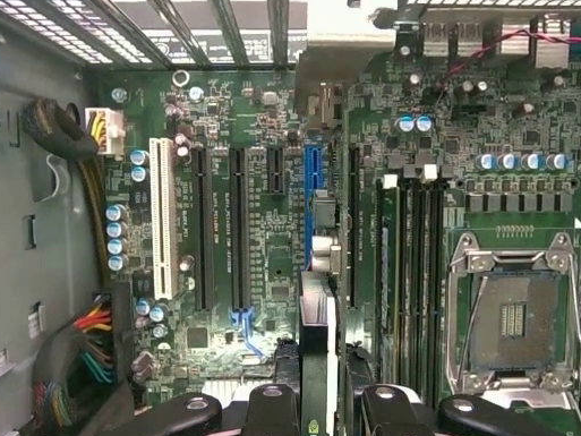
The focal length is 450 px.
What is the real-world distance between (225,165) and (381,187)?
8.6 centimetres

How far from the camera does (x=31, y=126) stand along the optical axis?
7.15 inches

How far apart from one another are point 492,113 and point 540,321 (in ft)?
0.404

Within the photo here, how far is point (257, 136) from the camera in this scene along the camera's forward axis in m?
0.247

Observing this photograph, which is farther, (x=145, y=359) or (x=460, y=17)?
(x=145, y=359)

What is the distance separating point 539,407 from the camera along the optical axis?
0.811 ft

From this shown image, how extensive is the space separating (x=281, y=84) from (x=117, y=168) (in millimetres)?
101

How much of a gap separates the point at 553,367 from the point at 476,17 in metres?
0.201

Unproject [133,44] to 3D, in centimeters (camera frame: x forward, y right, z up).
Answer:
(20.0, -7.0, 7.7)

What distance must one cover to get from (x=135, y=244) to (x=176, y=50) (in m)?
0.106

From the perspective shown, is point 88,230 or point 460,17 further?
point 88,230

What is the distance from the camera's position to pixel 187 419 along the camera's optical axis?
0.091m

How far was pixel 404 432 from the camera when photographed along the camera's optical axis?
3.36 inches

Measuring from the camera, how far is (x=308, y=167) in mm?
240

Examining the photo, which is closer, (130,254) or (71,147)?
(71,147)

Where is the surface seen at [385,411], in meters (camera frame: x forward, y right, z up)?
(0.096, 0.021, -0.042)

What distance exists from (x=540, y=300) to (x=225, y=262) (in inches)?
7.20

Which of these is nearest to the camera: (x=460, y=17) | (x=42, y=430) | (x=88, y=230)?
(x=42, y=430)

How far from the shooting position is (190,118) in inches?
9.65

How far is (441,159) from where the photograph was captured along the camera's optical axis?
0.248 m

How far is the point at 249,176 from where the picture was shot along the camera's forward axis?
0.814 feet

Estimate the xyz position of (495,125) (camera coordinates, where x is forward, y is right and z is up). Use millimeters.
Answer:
(247, 115, 52)

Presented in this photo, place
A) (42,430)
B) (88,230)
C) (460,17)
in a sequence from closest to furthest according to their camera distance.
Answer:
(42,430), (460,17), (88,230)
